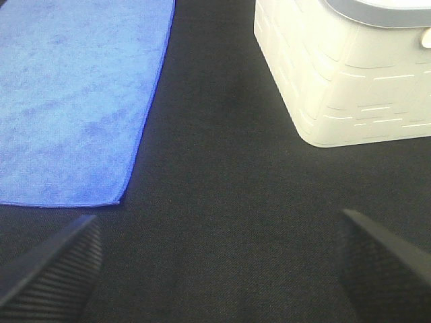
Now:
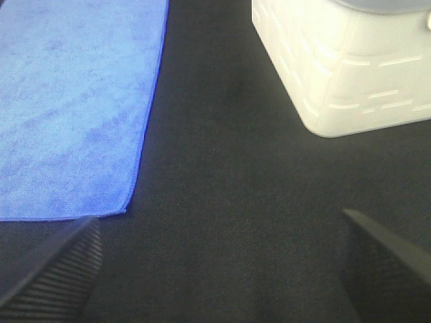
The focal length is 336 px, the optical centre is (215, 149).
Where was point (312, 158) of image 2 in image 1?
[304, 166]
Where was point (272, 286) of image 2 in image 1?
[257, 285]
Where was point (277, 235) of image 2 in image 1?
[266, 237]
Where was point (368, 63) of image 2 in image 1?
[364, 76]
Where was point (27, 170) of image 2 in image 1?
[23, 157]
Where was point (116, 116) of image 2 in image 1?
[116, 111]
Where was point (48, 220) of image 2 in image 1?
[40, 207]
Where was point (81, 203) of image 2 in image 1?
[74, 192]
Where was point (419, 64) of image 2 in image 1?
[412, 82]
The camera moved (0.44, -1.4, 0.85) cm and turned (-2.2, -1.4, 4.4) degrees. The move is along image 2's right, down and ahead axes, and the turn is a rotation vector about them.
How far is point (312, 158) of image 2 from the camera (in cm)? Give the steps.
Match in image 1: (304, 166)
Lens distortion: small
With the camera's turn undone = (304, 166) rotated by (2.2, 1.4, -4.4) degrees = (313, 146)
Disparity in y = 146 - 158 = -12 px
Pixels from centre = 146 - 149 = -3 px
Depth = (focal length * move down - pixels from centre * move ahead) / disparity = (336 * (-1.4) - (-3) * 0.85) / (-12) = (-470.4 - (-2.55)) / (-12) = -467.85 / (-12) = 39.0 cm
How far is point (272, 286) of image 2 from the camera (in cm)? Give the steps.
Match in image 1: (257, 285)
Lens distortion: small
With the camera's turn undone = (257, 285) rotated by (2.2, 1.4, -4.4) degrees = (274, 267)
Disparity in y = 267 - 286 = -19 px
Pixels from centre = 267 - 149 = 118 px
Depth = (focal length * move down - pixels from centre * move ahead) / disparity = (336 * (-1.4) - 118 * 0.85) / (-19) = (-470.4 - 100.3) / (-19) = -570.7 / (-19) = 30.0 cm
